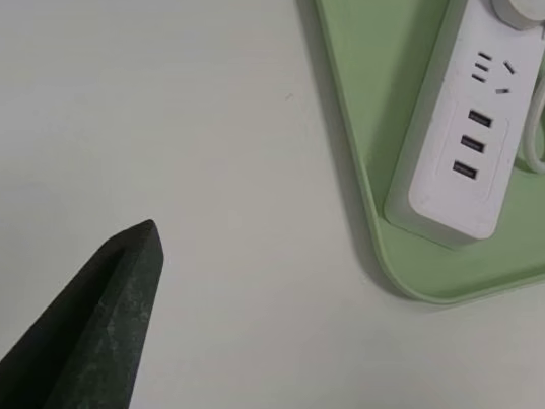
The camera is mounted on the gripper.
The estimated depth of point [167, 304] from the camera is 29.7 centimeters.
Along the camera's viewing axis, point [235, 317] is 30.1 centimeters out.
The camera is separated from point [78, 14] by 31.6 centimeters.
The depth of point [302, 11] exceeds that of point [53, 234] by 4.8 centimeters.
The direct distance between point [235, 317] and point [78, 14] works out to 15.4 centimeters.
The distance from the camera to point [401, 58] is 34.4 centimeters.
